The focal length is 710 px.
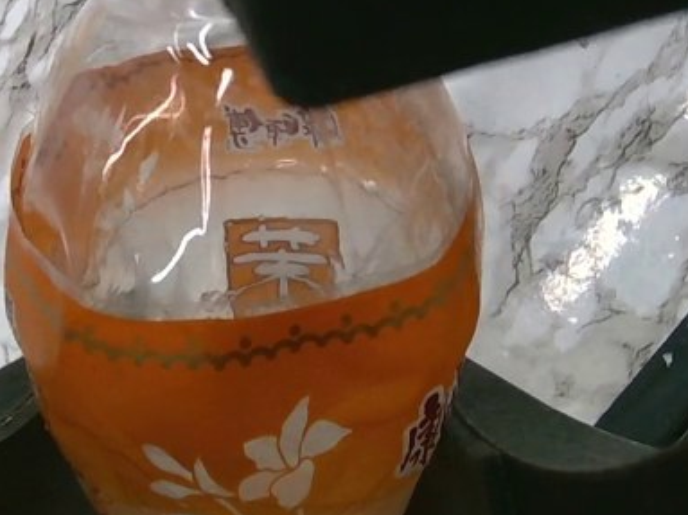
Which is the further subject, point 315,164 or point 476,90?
point 476,90

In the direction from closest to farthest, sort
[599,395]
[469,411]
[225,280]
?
[225,280], [469,411], [599,395]

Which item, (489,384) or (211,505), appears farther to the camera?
(489,384)

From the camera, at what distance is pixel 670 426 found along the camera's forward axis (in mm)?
312

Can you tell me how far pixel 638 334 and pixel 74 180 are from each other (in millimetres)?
286

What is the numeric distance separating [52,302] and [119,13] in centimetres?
3.0

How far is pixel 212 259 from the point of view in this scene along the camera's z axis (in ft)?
0.21

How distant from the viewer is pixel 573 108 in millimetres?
312

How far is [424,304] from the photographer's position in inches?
2.83

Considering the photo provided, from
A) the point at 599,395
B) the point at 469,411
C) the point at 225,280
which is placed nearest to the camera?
the point at 225,280

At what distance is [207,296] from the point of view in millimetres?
64

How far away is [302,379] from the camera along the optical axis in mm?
66

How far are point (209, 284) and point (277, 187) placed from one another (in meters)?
0.01

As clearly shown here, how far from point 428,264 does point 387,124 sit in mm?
16

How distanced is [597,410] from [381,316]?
26.9 centimetres

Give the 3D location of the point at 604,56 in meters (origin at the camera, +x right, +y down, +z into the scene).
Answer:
(0.113, -0.088, 0.312)

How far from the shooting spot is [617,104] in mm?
312

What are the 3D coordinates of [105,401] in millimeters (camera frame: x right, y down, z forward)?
(-23, 14, 67)

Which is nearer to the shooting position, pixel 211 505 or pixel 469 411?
pixel 211 505

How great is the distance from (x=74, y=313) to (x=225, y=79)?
1.08 inches

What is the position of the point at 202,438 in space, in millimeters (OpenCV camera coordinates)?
(-14, 17, 67)

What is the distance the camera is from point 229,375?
0.07 metres

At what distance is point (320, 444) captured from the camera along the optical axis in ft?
0.23
